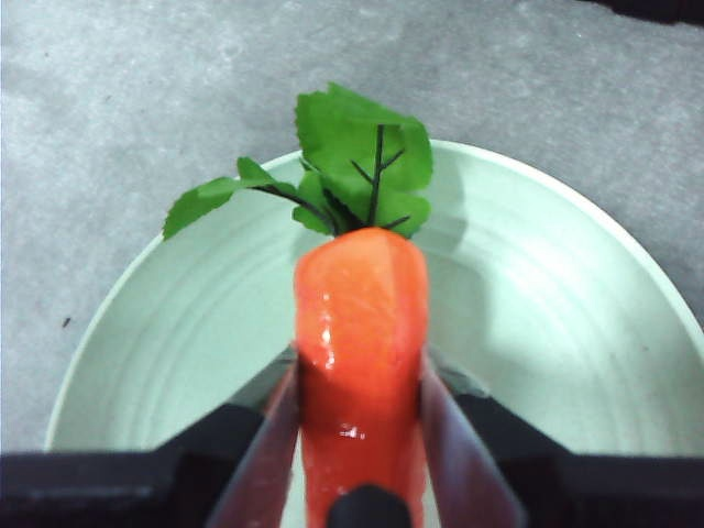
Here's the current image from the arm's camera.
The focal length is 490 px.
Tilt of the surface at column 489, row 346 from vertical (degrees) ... 86
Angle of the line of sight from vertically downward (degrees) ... 28
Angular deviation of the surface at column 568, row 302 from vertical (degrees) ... 53
